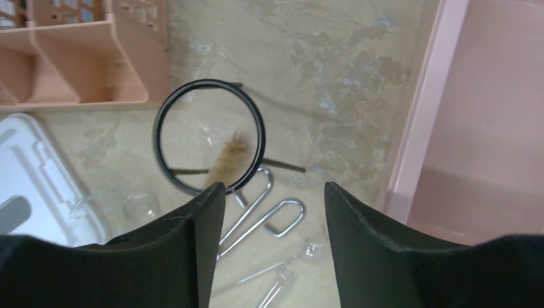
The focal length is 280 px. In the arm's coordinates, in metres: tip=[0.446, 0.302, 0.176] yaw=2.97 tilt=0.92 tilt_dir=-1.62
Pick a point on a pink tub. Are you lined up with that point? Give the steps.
Pink tub: at (461, 192)
Where the gripper would land, going straight down: (297, 174)
Gap right in the picture ≈ 0.166 m
Gap up in the picture ≈ -0.017 m
Picture right, in the arm's axes = (cos(yaw), sin(yaw)) = (cos(2.97), sin(2.97)) = (-0.985, 0.171)
Picture up, in the arm's axes = (-sin(yaw), cos(yaw)) = (-0.171, -0.985)
Move = gap right · picture right + gap up · picture up = 0.166 · (-0.985, 0.171) + (-0.017) · (-0.171, -0.985) = (-0.161, 0.045) m
New position = tip + move = (0.446, 0.302) + (-0.161, 0.045) = (0.285, 0.347) m
Distance to move = √((-0.161)² + 0.045²) = 0.167 m
Lined up (within 0.02 m)? 0.167 ≥ 0.02, so no
